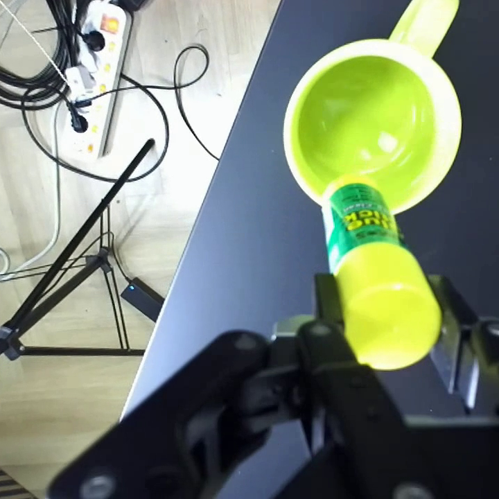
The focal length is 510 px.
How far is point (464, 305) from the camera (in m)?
0.146
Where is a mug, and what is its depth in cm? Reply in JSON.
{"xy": [373, 113], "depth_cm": 32.7}
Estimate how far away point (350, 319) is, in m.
0.149
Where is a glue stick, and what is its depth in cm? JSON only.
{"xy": [391, 314], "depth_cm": 14.8}
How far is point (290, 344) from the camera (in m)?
0.130
